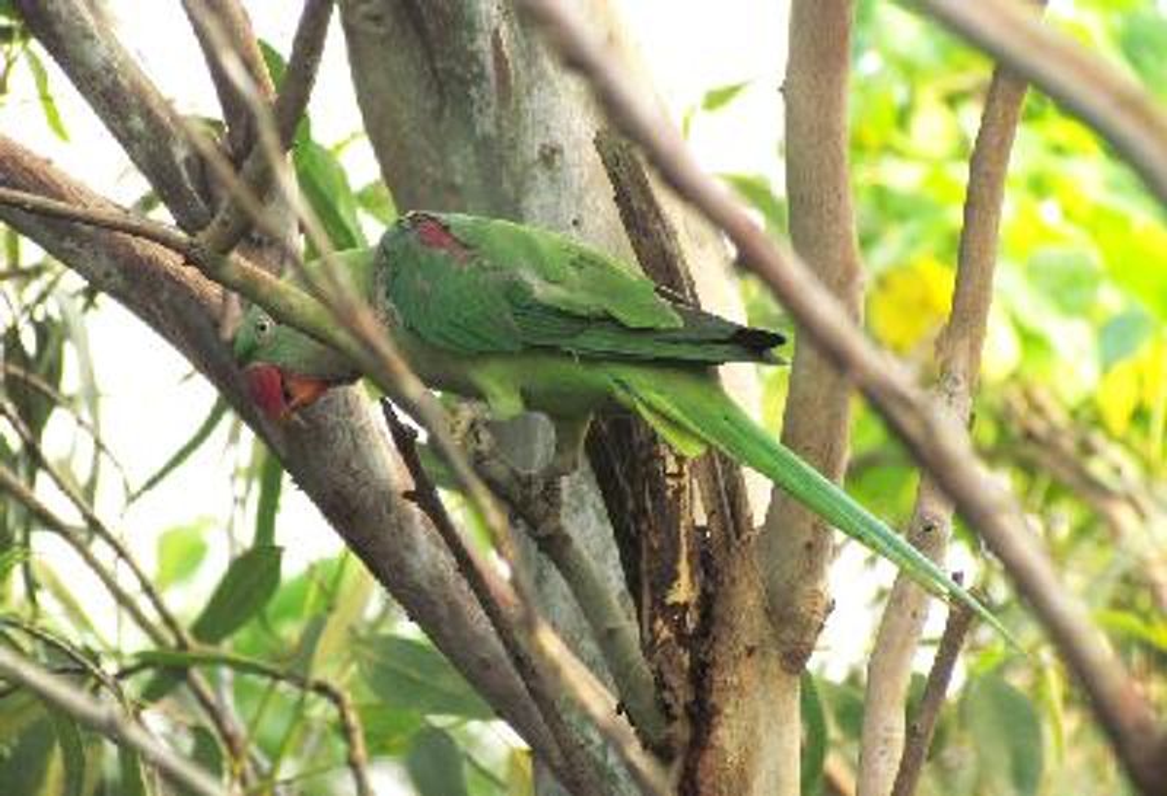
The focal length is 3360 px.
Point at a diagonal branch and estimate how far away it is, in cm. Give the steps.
Position in the image: (959, 406)
Opposite edges: (871, 790), (1011, 79)
Size in the image = sqrt((1011 - 871)^2 + (790 - 79)^2) = 725 px
Actual size ≈ 45.4 cm
Distance = focal length * actual size / size in the image = 3360 * 45.4 / 725 = 210.4 cm
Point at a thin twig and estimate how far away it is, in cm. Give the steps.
Position in the image: (932, 701)
Opposite edges: (900, 795), (963, 605)
Size in the image = sqrt((963 - 900)^2 + (795 - 605)^2) = 200 px
Actual size ≈ 11.6 cm
Distance = focal length * actual size / size in the image = 3360 * 11.6 / 200 = 194.9 cm
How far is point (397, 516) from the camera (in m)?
2.103
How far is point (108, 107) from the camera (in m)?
2.055
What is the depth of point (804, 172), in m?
2.052
